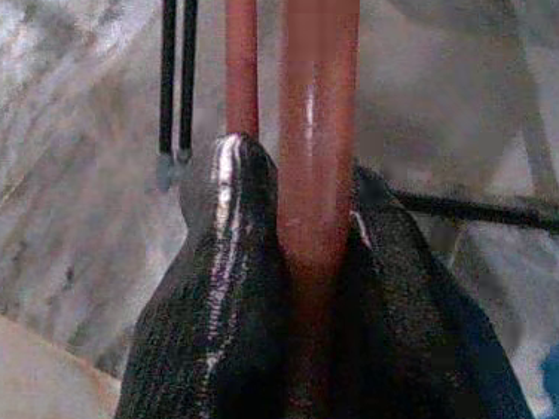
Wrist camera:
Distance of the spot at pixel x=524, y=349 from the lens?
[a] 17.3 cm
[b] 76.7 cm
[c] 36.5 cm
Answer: b
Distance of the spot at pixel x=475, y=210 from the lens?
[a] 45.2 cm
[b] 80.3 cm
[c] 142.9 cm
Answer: b
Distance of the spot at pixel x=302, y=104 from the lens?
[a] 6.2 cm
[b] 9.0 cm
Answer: a
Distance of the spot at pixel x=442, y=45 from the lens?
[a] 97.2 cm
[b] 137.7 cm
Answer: a
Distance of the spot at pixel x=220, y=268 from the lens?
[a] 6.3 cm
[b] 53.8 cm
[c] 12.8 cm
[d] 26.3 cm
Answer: a
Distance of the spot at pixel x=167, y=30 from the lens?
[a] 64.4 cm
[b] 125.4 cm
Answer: a
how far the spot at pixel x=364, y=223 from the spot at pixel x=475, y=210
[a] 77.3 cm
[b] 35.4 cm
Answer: a
